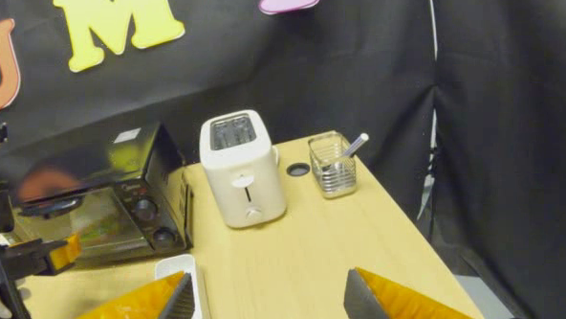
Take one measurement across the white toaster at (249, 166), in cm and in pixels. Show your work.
Actual size ≈ 12.7 cm
Edge pixels: (208, 178), (277, 159)
Size in pixels = √((277 − 208)² + (178 − 159)²) = 72 px
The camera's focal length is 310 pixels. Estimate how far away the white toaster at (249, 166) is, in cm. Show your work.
Distance from the camera = focal length × actual size / size in pixels = 310 × 12.7 / 72 = 54.7 cm
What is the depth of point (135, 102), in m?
0.83
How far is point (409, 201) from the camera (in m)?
1.16
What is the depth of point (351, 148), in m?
0.56
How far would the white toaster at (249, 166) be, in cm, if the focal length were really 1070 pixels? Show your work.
Distance from the camera = focal length × actual size / size in pixels = 1070 × 12.7 / 72 = 188.7 cm
